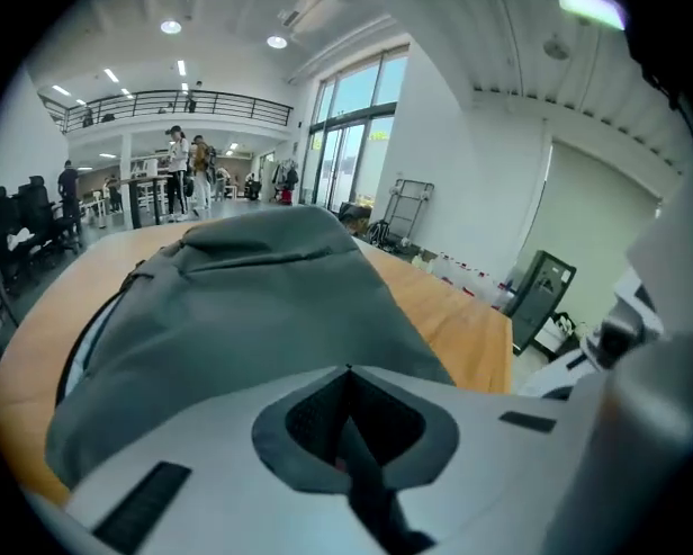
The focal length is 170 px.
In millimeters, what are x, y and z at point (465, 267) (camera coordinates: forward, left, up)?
(1937, -1539, 136)

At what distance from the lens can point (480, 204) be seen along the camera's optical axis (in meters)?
1.796

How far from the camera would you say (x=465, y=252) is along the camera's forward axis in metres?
2.081

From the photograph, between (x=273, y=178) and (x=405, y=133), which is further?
(x=273, y=178)

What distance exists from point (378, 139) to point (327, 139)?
6.026ft

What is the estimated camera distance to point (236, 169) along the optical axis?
6.183 m

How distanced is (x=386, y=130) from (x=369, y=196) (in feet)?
4.808

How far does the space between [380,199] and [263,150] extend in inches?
256.45

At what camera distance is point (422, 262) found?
233.3 centimetres

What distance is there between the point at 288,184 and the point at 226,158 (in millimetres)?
4194

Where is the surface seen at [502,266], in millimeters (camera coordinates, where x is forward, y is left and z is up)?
(1748, -2029, 155)

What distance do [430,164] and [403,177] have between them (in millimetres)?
481

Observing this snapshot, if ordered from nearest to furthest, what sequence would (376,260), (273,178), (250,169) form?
(376,260) < (273,178) < (250,169)

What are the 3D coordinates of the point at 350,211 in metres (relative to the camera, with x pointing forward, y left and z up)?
(3.129, -0.075, 1.277)

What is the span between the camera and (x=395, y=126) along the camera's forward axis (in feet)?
7.614

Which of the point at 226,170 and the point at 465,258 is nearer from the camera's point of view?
the point at 465,258

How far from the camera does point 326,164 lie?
421.6 cm

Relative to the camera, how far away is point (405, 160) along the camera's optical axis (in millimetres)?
2385

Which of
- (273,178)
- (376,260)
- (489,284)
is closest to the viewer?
(376,260)

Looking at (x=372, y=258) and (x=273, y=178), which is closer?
(x=372, y=258)

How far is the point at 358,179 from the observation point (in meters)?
3.579

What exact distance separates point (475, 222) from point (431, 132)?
1541mm

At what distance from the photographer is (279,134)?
4670 millimetres
